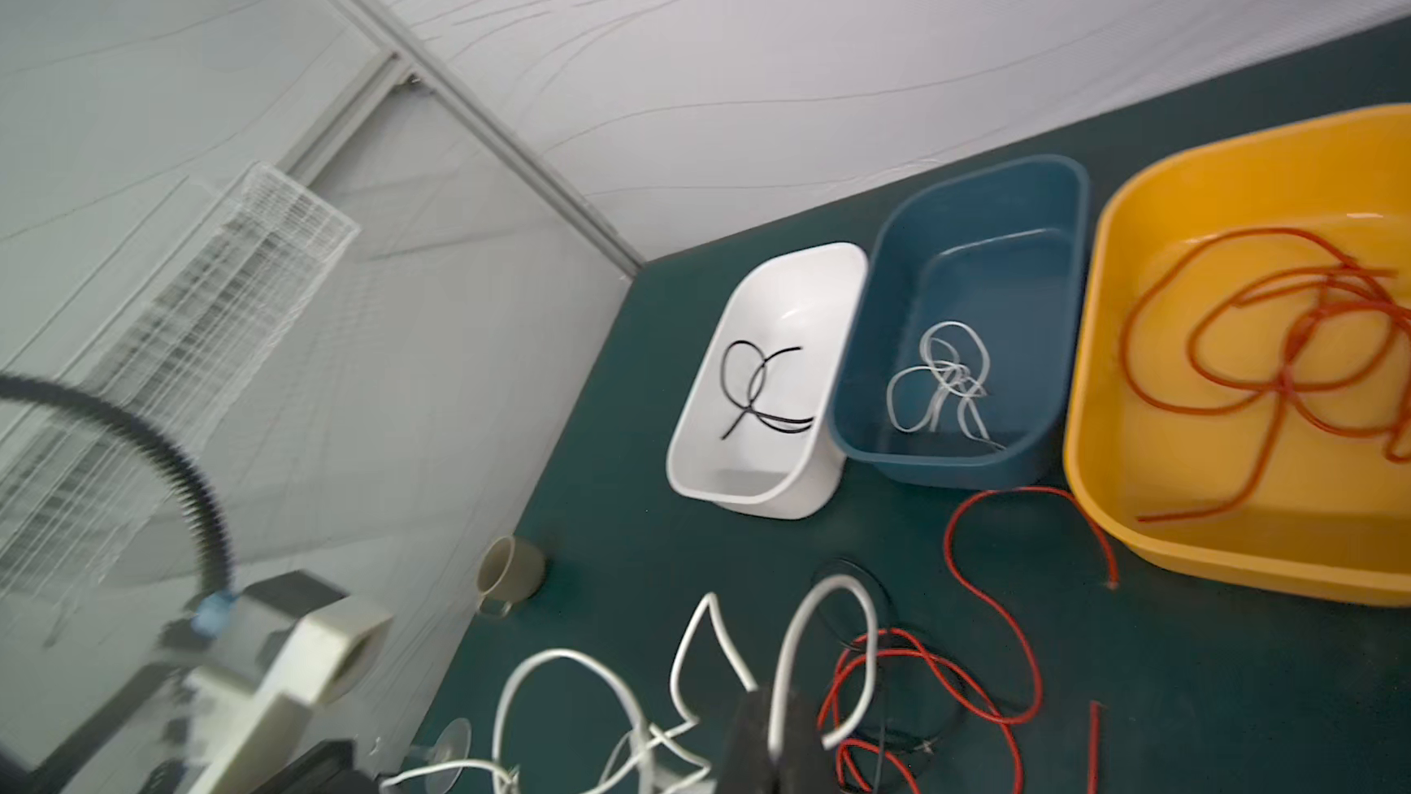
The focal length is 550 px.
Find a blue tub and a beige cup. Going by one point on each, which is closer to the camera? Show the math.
Blue tub: at (979, 253), depth ≈ 48.2 cm
Beige cup: at (513, 569), depth ≈ 60.5 cm
Comparison: 48.2 < 60.5
Answer: blue tub
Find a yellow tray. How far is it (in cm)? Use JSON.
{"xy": [1401, 183], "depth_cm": 29.6}
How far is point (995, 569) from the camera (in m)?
0.351
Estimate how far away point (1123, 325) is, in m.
0.360
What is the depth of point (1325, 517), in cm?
26.8
